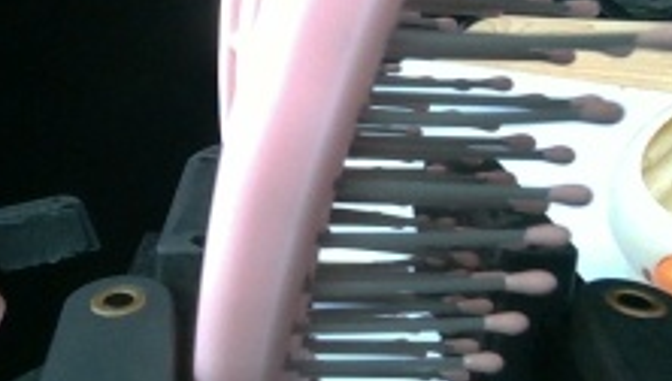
Input: What's the camera's distance to point (46,128)?
A) 167.5 centimetres
B) 106.5 centimetres
C) 67.7 centimetres
D) 263.5 centimetres
Output: B)
Input: Along the viewing direction, how far away is point (567,297)?
A) 5.1 centimetres
B) 7.9 centimetres
Output: B)
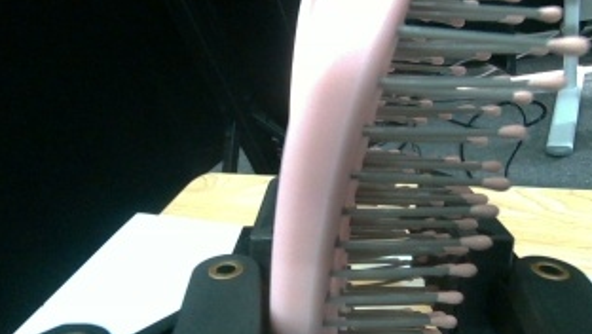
Input: What's the camera's distance to point (211,133)?
A) 145.1 centimetres
B) 285.3 centimetres
Output: A)
Input: Along the viewing direction, how far away is point (114,278)?
A) 329.8 centimetres
B) 38.4 centimetres
C) 78.6 centimetres
D) 161.0 centimetres
Output: B)
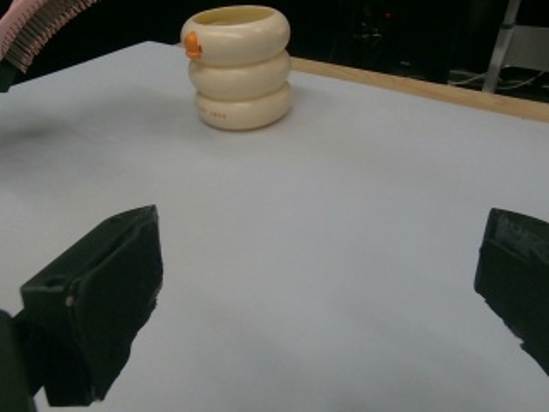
Input: What's the camera's distance to point (294,215)?
A) 27.2 centimetres
B) 15.6 centimetres
Output: A)
Input: Along the viewing direction, how far away is point (100,349)?
A) 2.3 centimetres
B) 3.9 centimetres
C) 1.4 centimetres
D) 6.7 centimetres
Output: D)
